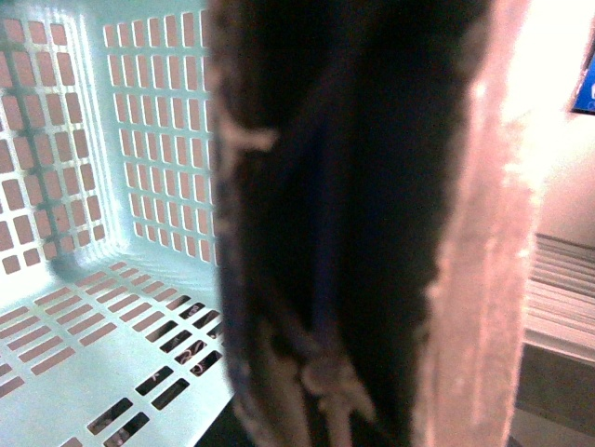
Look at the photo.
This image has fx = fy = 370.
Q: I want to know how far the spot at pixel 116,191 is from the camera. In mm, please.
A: 324mm
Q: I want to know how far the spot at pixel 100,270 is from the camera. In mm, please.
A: 319mm
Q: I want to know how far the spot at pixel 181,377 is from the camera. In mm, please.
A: 236mm
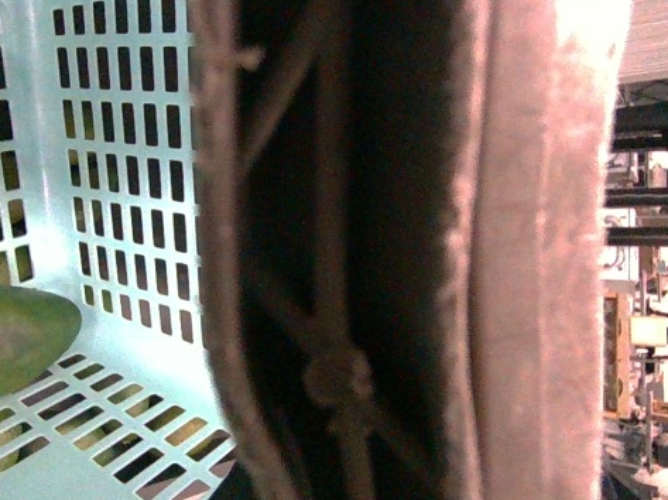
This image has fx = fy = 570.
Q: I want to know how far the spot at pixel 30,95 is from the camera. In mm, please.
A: 303mm
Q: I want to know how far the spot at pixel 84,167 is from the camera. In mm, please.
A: 311mm
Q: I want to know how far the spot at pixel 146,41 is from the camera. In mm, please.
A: 264mm
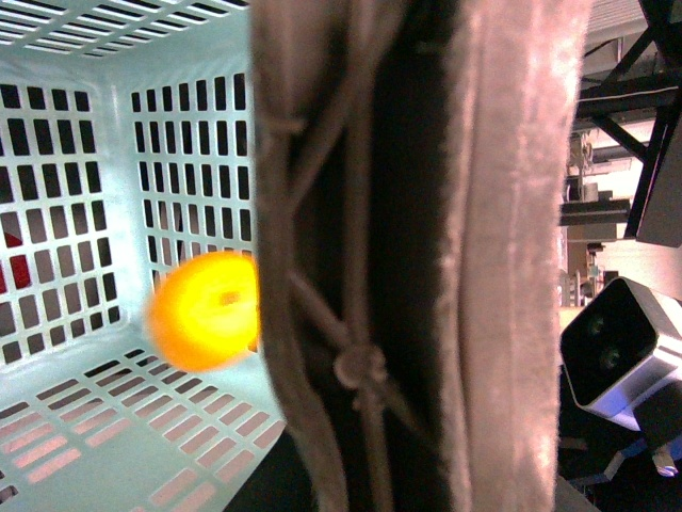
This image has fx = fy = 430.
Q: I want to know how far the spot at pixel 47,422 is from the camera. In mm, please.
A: 262mm
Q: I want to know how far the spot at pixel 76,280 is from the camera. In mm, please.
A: 305mm
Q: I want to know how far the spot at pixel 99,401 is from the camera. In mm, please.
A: 284mm
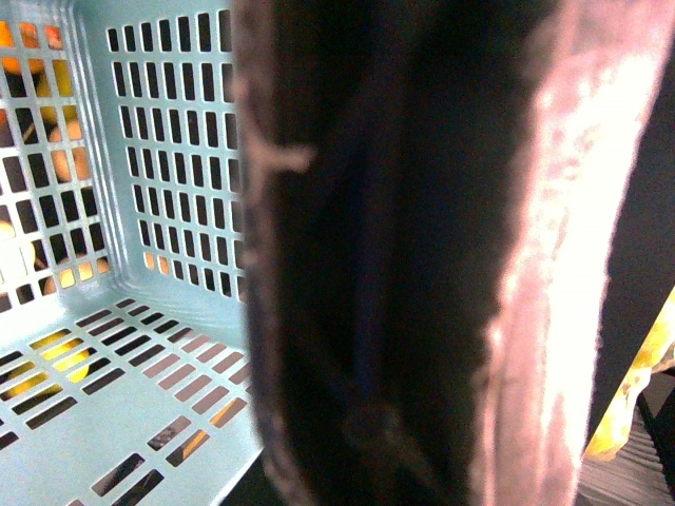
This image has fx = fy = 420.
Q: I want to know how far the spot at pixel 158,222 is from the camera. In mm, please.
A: 307mm
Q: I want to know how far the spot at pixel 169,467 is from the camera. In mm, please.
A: 210mm
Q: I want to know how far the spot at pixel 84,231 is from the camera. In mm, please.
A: 305mm
